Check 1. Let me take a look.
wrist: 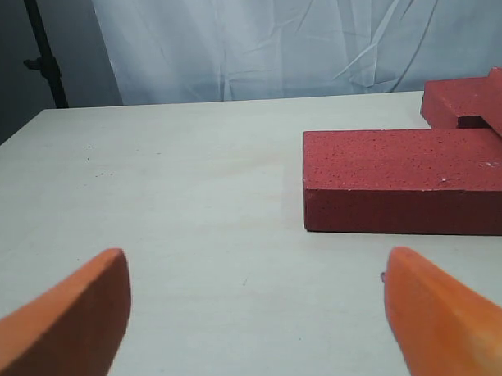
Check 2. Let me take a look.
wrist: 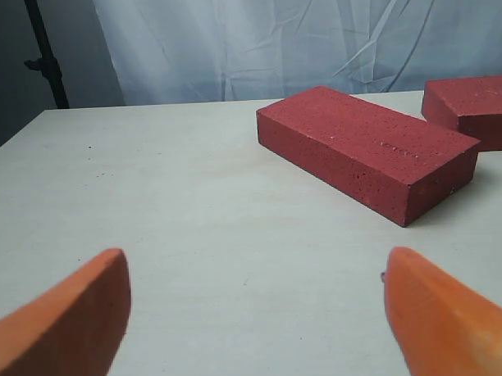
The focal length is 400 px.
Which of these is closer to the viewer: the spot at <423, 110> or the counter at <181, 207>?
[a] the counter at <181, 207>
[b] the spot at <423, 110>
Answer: a
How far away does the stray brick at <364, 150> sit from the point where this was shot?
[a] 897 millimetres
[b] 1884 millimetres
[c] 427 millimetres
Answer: c
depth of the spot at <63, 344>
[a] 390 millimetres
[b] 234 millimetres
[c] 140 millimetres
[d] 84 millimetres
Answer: d
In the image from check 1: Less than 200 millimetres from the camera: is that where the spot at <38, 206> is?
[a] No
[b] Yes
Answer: a
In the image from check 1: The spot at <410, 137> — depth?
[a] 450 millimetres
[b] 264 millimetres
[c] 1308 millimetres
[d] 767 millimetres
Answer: a
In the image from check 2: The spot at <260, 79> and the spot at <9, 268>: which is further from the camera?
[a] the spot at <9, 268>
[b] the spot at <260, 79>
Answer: b
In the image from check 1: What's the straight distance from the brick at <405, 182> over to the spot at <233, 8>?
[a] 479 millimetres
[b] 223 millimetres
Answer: a
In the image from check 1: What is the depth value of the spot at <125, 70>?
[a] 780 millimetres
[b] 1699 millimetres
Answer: a
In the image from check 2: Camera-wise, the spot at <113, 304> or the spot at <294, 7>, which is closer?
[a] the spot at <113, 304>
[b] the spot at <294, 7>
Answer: a
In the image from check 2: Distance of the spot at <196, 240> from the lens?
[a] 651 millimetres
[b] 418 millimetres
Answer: b
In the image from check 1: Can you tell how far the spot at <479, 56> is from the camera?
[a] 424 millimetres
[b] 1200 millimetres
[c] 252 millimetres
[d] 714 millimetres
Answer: d
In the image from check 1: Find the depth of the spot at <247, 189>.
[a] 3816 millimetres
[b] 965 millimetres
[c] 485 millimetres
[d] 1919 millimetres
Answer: c
